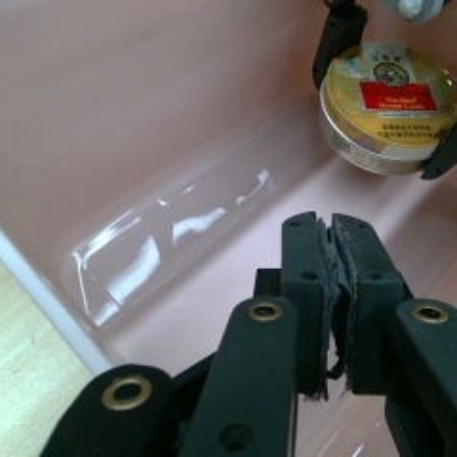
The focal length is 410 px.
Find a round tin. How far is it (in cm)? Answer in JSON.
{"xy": [391, 96], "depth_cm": 19.5}
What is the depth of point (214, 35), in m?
0.20
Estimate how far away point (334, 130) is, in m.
0.19
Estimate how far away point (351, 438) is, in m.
0.18
